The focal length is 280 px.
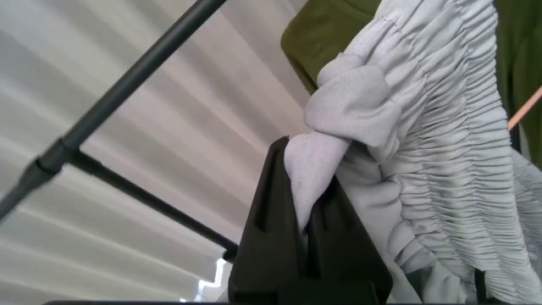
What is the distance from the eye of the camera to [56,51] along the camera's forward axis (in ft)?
2.907

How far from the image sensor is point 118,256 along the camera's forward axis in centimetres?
132.2

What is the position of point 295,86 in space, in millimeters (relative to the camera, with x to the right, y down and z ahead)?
(122, -304, 1239)

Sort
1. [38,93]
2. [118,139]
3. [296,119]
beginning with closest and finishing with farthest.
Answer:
[38,93] → [118,139] → [296,119]

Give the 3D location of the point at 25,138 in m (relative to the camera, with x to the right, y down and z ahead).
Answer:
(-0.879, -0.057, 0.980)

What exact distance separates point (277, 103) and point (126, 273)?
1131 mm

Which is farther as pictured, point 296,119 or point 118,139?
point 296,119

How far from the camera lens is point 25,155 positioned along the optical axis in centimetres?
100.3

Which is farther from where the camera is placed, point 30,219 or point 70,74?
point 30,219

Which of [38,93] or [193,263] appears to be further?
[193,263]

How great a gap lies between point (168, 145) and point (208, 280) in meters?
0.922

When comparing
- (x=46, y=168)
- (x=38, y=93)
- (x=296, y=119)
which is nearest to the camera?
(x=46, y=168)

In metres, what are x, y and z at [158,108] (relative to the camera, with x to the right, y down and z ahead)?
(-0.440, -0.182, 1.093)

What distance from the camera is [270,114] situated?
1.270 meters

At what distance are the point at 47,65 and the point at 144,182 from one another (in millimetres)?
546

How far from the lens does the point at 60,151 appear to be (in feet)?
1.277

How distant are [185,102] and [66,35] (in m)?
0.431

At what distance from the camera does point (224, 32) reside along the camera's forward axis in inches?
40.23

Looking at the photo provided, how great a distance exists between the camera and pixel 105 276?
1336 mm

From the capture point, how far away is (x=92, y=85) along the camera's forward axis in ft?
3.186

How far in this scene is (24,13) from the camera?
0.814 meters

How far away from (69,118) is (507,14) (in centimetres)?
121.9

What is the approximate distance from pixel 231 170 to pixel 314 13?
964 mm
